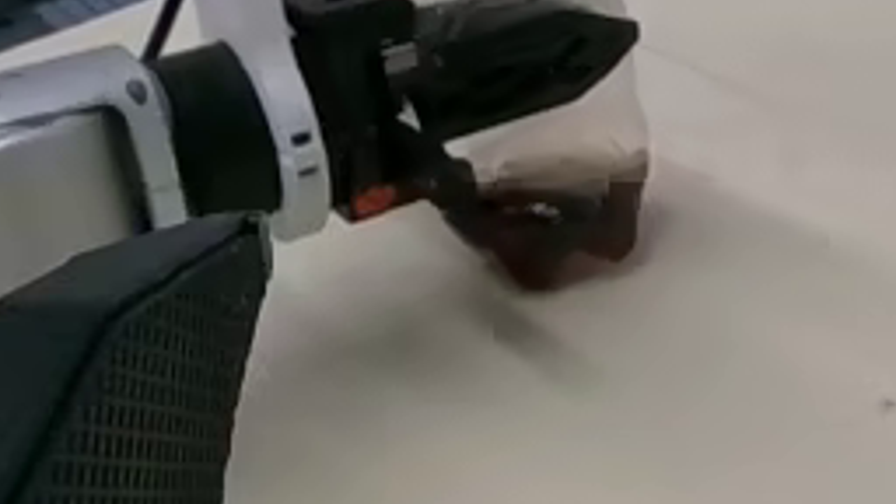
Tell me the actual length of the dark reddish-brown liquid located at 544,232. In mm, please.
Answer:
53 mm
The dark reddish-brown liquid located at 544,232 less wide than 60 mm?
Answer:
yes
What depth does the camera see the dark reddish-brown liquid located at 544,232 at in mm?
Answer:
425 mm
